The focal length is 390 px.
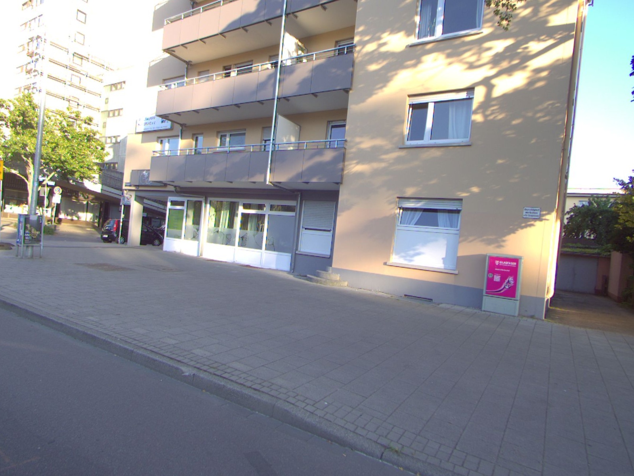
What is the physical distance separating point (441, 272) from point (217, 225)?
423 inches

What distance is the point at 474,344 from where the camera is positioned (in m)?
6.35

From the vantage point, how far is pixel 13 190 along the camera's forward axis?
41578 millimetres

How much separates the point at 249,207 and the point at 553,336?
12.1 metres

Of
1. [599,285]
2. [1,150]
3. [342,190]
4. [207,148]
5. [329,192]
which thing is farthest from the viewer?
[1,150]

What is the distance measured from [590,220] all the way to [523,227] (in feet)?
93.2

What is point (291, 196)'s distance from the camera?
15.0 meters

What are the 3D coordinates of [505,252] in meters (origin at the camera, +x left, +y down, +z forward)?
(-4.51, 0.35, 9.55)

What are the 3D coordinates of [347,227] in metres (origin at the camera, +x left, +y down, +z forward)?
(-0.92, -0.30, 11.85)

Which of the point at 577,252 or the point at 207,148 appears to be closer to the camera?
the point at 207,148

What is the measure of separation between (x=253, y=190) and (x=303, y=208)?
8.38ft

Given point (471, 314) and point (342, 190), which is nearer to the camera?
point (471, 314)

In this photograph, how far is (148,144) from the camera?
19618 mm

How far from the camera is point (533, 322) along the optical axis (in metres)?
8.66

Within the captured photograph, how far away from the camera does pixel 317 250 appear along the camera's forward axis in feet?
46.4

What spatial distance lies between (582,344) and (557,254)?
299 centimetres

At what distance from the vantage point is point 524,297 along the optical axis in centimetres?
926

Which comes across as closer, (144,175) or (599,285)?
(144,175)

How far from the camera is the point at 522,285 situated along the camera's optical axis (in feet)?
30.4

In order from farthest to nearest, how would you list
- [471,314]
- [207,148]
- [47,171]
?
[47,171] → [207,148] → [471,314]

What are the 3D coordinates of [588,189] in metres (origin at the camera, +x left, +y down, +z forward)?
(-36.51, -6.20, 54.07)

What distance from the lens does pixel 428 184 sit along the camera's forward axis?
10.6 m

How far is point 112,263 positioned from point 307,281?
6.01 m
